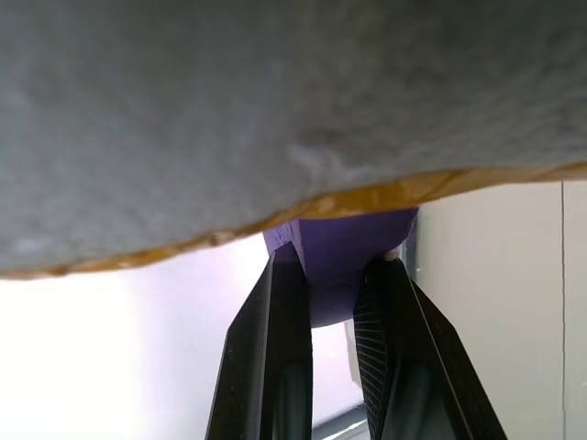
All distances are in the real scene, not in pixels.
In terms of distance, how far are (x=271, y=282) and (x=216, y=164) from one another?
0.029 metres

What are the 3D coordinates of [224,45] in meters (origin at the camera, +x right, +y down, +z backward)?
(-0.008, -0.021, -0.042)

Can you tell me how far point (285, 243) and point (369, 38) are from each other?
5.2 cm

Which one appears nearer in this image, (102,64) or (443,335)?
(102,64)

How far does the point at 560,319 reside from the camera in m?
0.275

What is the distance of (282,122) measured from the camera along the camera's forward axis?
5.1cm

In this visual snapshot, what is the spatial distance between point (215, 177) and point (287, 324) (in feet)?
0.095

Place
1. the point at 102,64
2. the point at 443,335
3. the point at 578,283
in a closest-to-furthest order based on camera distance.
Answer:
1. the point at 102,64
2. the point at 443,335
3. the point at 578,283

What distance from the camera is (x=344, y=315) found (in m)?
0.092

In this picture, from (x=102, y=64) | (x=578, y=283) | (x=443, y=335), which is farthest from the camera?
(x=578, y=283)

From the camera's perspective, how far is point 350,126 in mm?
52

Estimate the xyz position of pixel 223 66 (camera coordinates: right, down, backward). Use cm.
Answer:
(-0.9, -1.9, -4.4)

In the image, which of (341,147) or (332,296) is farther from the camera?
(332,296)

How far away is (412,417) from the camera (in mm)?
64

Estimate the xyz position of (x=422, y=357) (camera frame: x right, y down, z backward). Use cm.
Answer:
(2.2, 2.3, -6.2)

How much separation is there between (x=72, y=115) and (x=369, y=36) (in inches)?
1.51

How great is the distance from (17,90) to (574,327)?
34.4 cm

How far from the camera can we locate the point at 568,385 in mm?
284

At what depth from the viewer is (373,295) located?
2.87 inches

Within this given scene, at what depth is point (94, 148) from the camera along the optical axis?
0.161 ft

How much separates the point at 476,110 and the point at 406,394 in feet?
0.159

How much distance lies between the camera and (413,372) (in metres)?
0.062

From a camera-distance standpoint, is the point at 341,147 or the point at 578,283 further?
the point at 578,283
